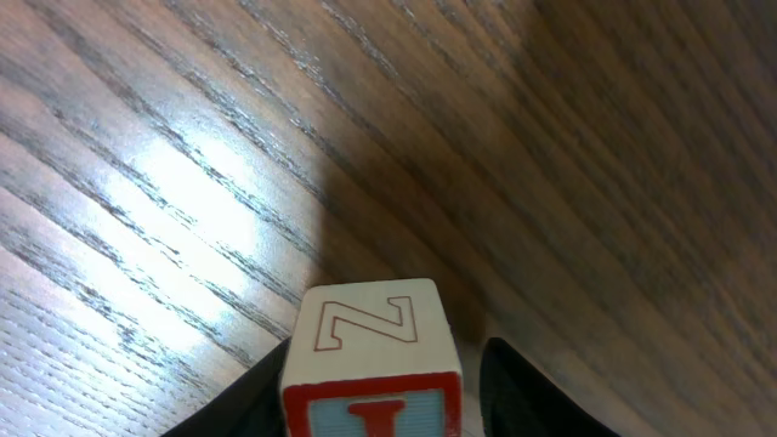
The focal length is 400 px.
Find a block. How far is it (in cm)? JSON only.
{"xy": [370, 380], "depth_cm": 6.3}
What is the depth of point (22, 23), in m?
0.07
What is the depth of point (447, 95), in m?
0.08
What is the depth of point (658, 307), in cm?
9.9
